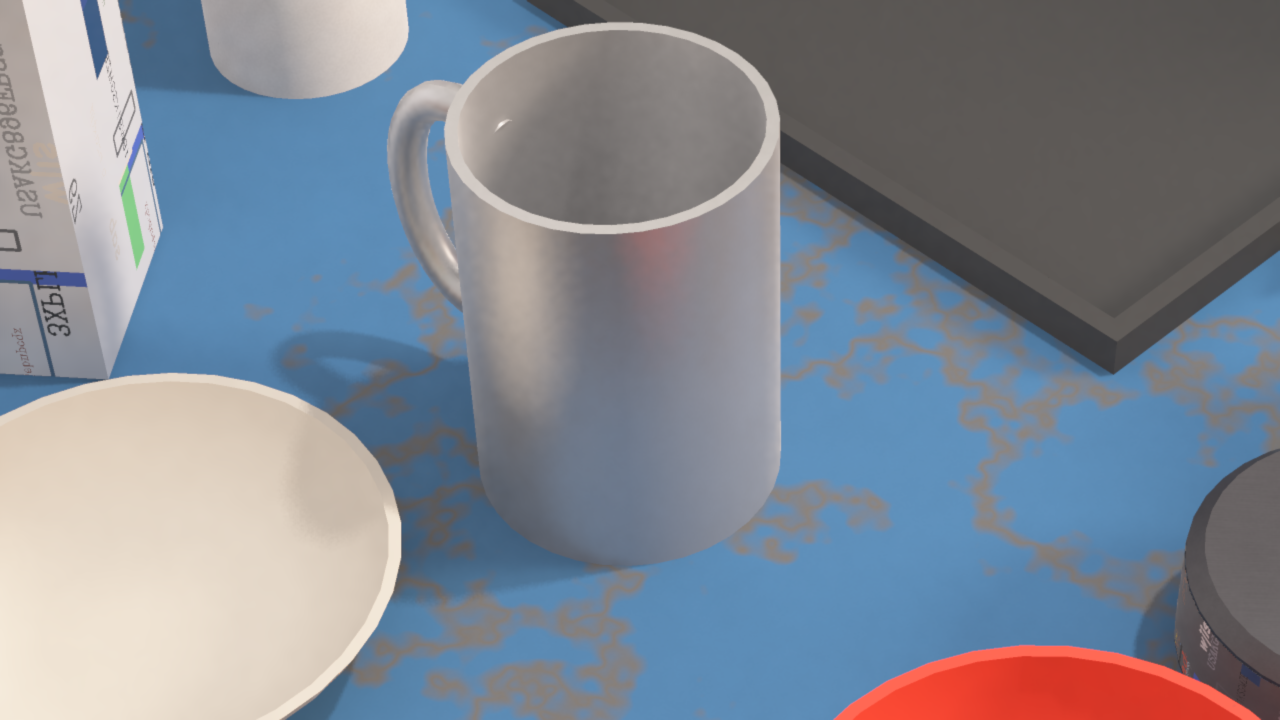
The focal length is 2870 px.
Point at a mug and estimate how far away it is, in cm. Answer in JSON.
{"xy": [610, 318], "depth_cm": 64.7}
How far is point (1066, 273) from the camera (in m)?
0.771
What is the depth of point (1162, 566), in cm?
69.7
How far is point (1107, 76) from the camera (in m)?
0.832
